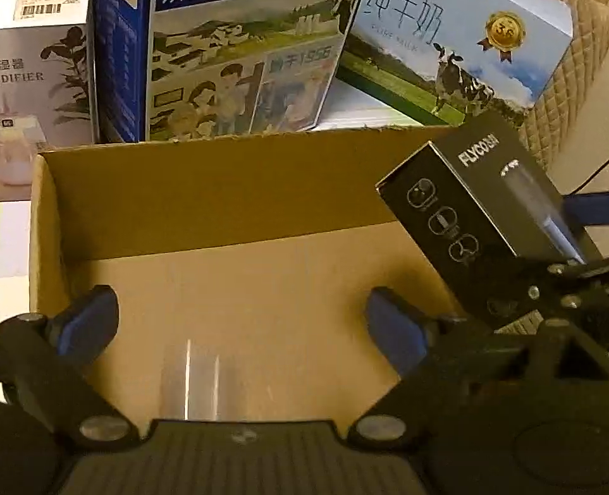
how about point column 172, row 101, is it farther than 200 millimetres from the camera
Yep
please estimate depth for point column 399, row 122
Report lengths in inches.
About 22.4 inches
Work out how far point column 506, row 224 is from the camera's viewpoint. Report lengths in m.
About 0.195 metres
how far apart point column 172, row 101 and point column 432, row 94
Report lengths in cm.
About 33.8 centimetres
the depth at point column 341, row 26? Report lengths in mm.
About 407 millimetres
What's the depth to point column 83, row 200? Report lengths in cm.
About 29.1 centimetres
